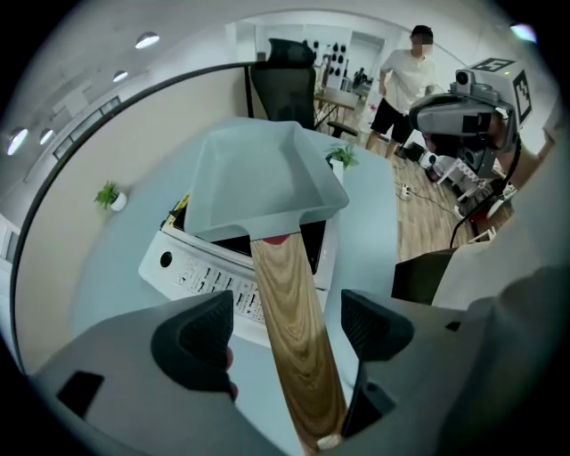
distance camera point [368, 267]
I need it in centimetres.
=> 24.0 centimetres
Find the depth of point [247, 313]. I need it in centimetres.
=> 13.0 centimetres
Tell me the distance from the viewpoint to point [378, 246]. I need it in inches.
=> 10.4 inches
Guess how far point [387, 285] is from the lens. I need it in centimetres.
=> 22.4 centimetres
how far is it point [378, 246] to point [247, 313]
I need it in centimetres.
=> 28.3 centimetres
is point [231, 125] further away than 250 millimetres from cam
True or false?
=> true
